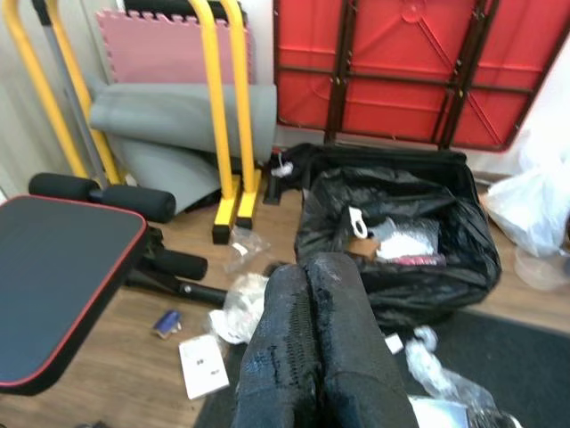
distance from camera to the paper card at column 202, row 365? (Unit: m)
0.882 metres
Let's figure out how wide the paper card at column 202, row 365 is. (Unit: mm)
100 millimetres
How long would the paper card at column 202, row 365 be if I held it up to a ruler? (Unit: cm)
14.6 centimetres
